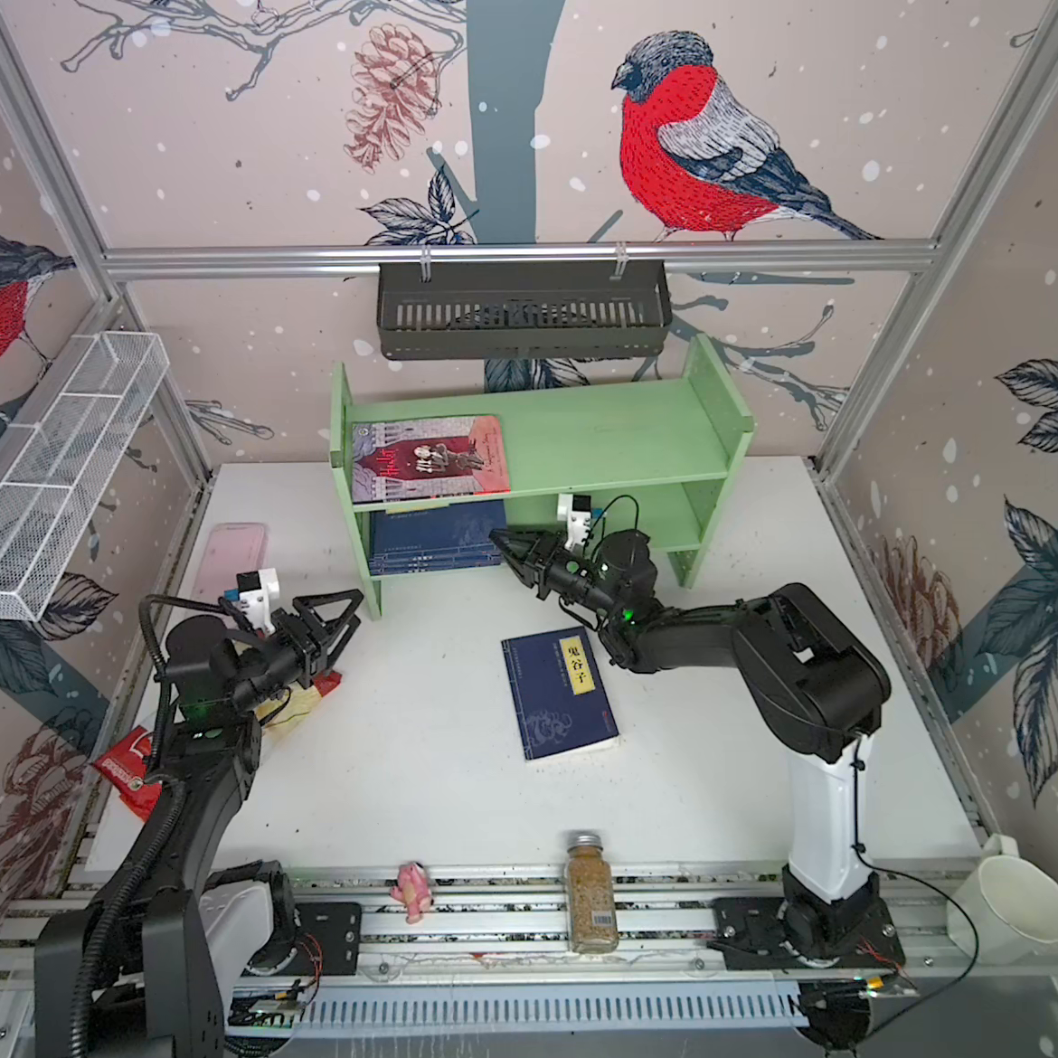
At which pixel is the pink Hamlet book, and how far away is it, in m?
(392, 458), 0.847 m
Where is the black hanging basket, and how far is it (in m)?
(532, 309), 1.071 m
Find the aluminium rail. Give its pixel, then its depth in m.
(571, 924), 0.720 m
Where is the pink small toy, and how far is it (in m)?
(413, 890), 0.756 m
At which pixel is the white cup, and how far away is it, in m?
(1014, 906), 0.711 m
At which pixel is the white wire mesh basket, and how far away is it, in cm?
(4, 566), 70.5 cm
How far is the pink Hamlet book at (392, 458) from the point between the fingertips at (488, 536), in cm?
16.9
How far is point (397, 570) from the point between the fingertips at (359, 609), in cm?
12.8
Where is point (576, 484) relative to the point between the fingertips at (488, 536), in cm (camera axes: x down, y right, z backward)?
-6.7, 10.9, 7.9
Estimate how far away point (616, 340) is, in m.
0.927
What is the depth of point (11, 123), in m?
0.785
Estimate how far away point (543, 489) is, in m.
0.822
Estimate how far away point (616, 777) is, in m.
0.864
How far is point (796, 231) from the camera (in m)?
0.940
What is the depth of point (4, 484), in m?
0.721
